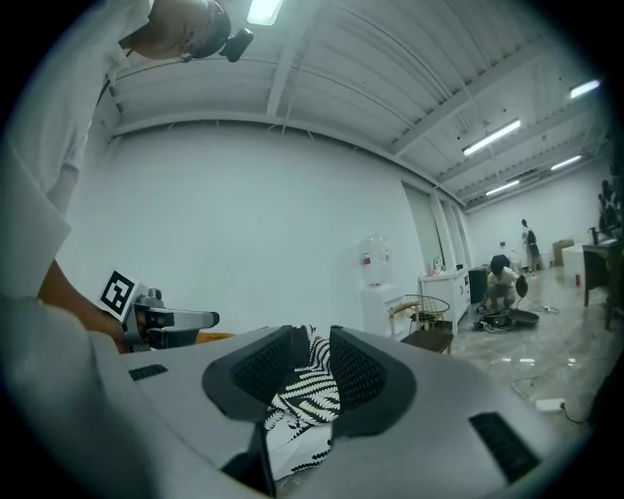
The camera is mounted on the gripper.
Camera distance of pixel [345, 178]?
5.5 feet
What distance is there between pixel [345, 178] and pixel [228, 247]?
4.9 feet
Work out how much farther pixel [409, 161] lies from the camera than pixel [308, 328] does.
4.0 feet
